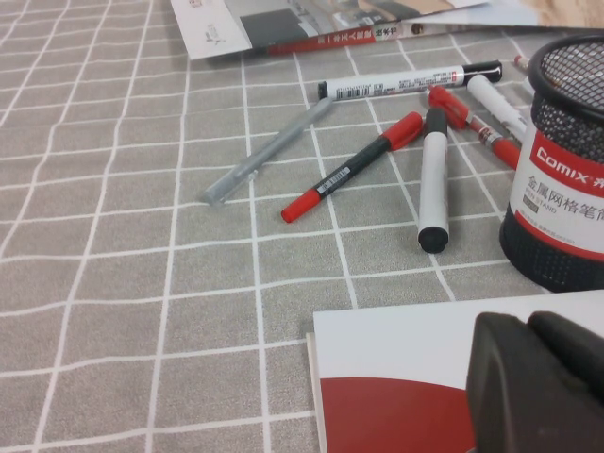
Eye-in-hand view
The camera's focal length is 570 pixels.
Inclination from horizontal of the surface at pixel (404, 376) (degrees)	1 deg
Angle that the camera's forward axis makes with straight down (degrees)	50 deg
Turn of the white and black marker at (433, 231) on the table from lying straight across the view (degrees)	80 deg
